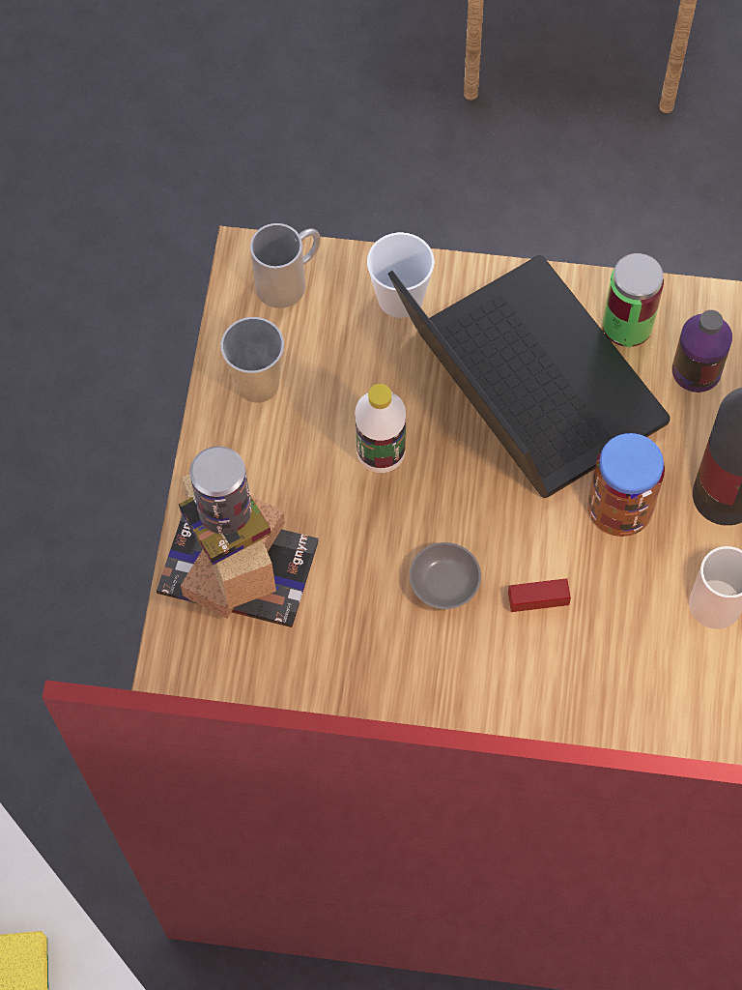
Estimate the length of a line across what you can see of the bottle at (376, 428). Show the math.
Physical size ≈ 6.4 cm
Edge pixels: (356, 428), (405, 428)
Size in the image = 405 − 356 = 49 px
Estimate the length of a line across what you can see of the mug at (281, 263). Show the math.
Physical size ≈ 11.9 cm
Edge pixels: (275, 306), (288, 225)
Size in the image = √((288 − 275)² + (306 − 225)²) = 82 px
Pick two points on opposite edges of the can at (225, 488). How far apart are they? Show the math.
Physical size ≈ 6.4 cm
Edge pixels: (194, 494), (247, 485)
Size in the image = √((247 − 194)² + (494 − 485)²) = 54 px
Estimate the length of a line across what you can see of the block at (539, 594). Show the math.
Physical size ≈ 7.8 cm
Edge pixels: (509, 598), (569, 591)
Size in the image = √((569 − 509)² + (598 − 591)²) = 60 px
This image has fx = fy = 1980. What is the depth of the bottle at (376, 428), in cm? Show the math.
Depth = focal length × physical size / size in the image = 1980 × 6.4 / 49 = 258.6 cm
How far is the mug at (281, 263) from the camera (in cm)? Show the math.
Depth = focal length × physical size / size in the image = 1980 × 11.9 / 82 = 287.3 cm
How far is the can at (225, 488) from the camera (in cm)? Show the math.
Depth = focal length × physical size / size in the image = 1980 × 6.4 / 54 = 234.7 cm
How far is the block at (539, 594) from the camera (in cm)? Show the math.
Depth = focal length × physical size / size in the image = 1980 × 7.8 / 60 = 257.4 cm
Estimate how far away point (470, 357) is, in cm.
271.8
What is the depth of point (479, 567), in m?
2.579
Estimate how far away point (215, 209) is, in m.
3.757
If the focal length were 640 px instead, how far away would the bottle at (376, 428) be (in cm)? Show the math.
Depth = focal length × physical size / size in the image = 640 × 6.4 / 49 = 83.6 cm
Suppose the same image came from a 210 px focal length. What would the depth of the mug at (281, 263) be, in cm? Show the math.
Depth = focal length × physical size / size in the image = 210 × 11.9 / 82 = 30.5 cm
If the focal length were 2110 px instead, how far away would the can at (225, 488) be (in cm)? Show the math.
Depth = focal length × physical size / size in the image = 2110 × 6.4 / 54 = 250.1 cm
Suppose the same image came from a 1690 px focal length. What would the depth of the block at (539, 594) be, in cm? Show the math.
Depth = focal length × physical size / size in the image = 1690 × 7.8 / 60 = 219.7 cm
